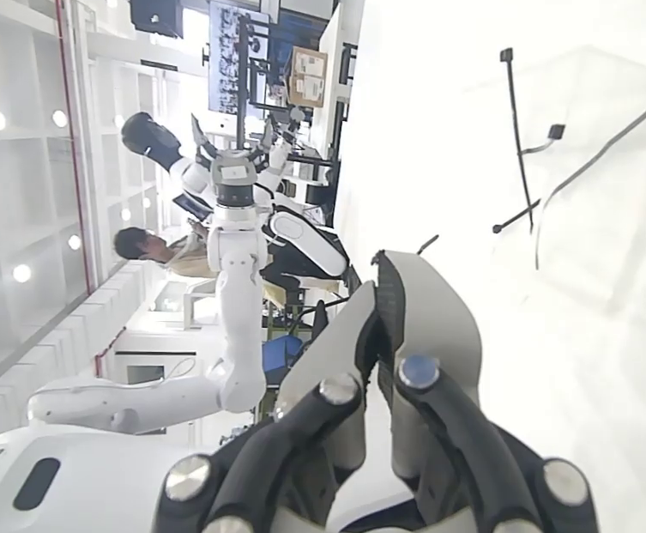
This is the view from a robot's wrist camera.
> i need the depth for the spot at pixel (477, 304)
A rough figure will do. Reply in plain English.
Maybe 24 cm.
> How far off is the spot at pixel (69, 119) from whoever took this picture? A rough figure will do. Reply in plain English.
507 cm.
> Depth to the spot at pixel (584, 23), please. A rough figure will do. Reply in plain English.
It's about 16 cm away.
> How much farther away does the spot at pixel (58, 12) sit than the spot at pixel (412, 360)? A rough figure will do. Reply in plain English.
I'd say 463 cm.
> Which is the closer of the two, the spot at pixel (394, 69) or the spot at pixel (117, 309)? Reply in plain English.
The spot at pixel (394, 69).
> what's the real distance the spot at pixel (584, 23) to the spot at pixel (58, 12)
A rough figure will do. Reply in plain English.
They're about 584 cm apart.
